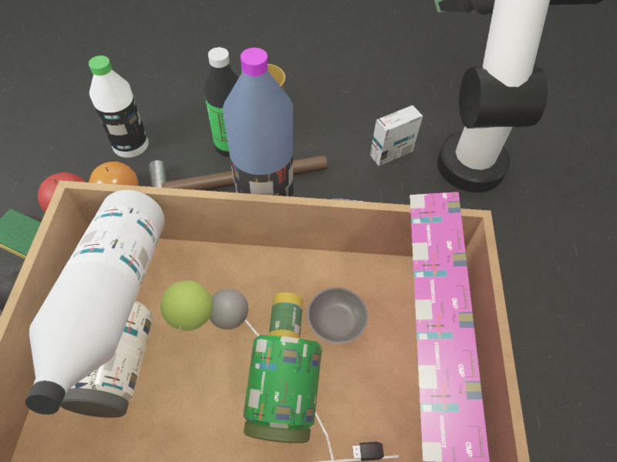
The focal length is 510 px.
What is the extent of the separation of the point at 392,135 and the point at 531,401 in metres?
0.45

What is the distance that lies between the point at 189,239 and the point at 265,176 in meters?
0.19

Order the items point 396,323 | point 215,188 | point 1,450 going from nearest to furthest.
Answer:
point 1,450, point 396,323, point 215,188

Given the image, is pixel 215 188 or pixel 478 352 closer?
pixel 478 352

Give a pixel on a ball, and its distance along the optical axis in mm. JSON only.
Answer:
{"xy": [228, 309], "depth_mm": 684}

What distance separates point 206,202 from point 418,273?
316mm

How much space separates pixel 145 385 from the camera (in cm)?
67.9

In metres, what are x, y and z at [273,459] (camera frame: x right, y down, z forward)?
(-0.043, 0.282, 0.633)

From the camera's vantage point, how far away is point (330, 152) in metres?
0.92

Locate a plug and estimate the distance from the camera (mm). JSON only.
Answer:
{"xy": [369, 451], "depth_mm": 629}

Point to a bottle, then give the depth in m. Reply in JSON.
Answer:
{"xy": [259, 130], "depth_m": 0.618}

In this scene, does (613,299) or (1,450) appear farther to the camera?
(613,299)

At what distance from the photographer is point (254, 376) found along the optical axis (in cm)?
59.3

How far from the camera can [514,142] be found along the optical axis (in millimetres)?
941

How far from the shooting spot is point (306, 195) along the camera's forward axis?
33.95 inches

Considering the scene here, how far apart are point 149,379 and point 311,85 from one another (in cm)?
62.4

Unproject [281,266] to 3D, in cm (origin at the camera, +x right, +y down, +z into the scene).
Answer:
(-4.2, 5.4, 78.3)

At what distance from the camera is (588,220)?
84.7 centimetres

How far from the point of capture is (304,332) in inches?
28.53

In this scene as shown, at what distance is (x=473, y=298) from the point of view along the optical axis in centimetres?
71.6
